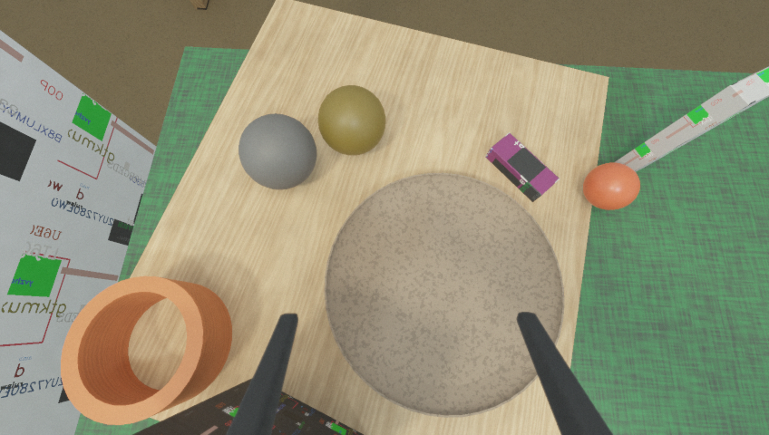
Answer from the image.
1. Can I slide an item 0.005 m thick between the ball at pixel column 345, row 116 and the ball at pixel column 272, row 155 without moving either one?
Yes.
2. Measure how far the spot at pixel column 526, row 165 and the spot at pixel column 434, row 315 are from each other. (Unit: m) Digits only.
0.162
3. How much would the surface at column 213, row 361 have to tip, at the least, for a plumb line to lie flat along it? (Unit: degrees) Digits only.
0
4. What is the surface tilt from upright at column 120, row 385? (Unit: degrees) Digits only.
0
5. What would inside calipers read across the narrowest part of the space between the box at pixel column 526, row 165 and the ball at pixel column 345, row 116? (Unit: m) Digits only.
0.102
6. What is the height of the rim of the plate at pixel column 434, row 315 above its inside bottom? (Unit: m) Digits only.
0.014
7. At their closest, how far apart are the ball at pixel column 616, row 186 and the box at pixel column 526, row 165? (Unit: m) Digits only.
0.023
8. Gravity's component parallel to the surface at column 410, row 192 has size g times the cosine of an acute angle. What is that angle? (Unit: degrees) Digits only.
62
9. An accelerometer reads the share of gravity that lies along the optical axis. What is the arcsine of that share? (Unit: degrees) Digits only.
73
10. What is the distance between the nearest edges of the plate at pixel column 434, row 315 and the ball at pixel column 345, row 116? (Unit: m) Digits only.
0.036
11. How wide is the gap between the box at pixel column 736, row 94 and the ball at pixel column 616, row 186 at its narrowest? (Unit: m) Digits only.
0.009
